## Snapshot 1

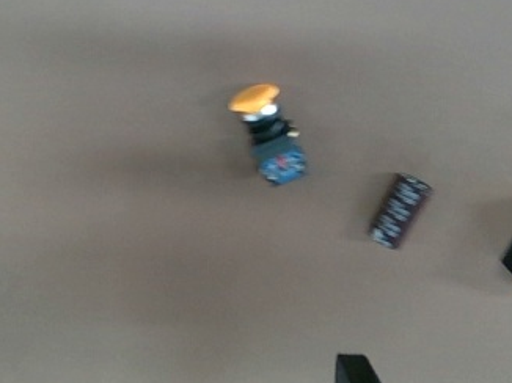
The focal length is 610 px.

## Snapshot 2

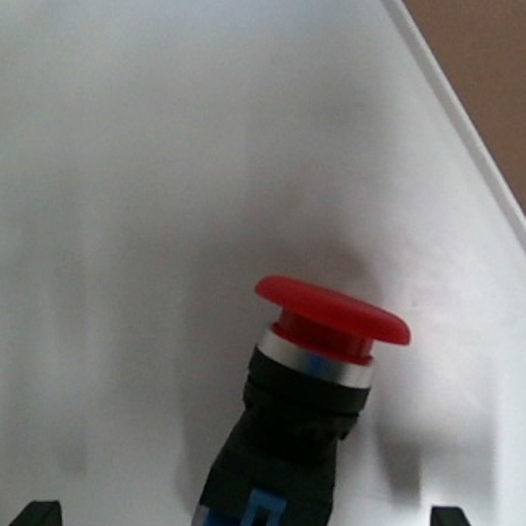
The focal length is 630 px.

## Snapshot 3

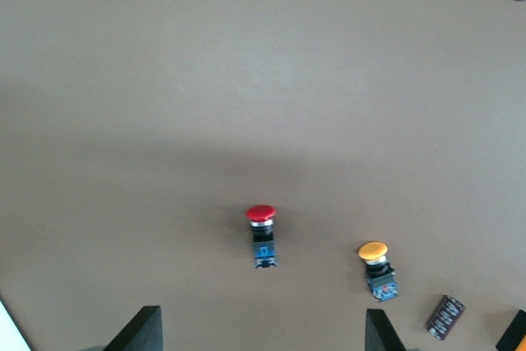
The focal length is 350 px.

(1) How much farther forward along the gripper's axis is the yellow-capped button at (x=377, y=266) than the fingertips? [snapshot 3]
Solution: 31.2cm
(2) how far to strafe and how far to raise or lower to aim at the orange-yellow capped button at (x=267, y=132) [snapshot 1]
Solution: right by 6.6cm / up by 3.4cm
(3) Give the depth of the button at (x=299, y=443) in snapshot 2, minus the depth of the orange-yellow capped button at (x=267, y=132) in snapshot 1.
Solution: -35.2cm
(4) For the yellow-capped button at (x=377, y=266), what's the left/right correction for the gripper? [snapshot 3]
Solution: right by 13.6cm
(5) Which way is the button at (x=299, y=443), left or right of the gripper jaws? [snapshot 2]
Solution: right
